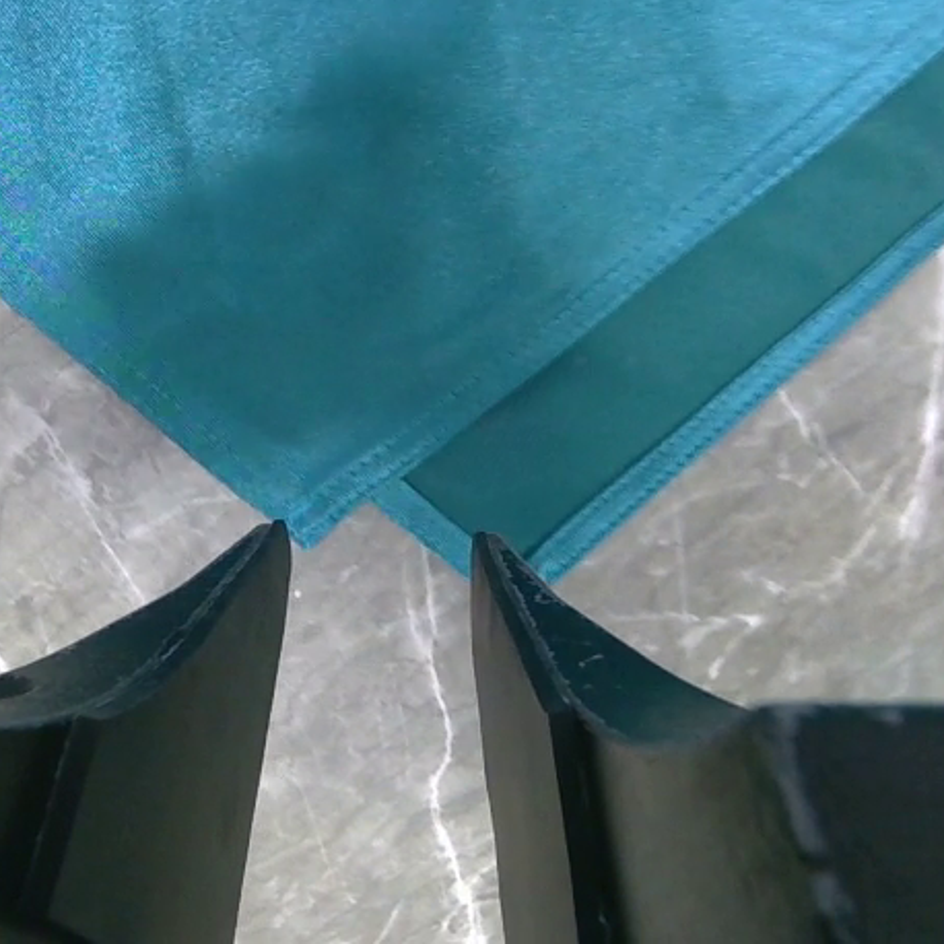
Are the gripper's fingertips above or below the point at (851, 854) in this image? Above
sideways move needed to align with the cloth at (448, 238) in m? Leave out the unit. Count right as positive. 0.012
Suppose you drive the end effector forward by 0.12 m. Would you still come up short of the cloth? No
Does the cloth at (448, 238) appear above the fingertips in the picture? Yes
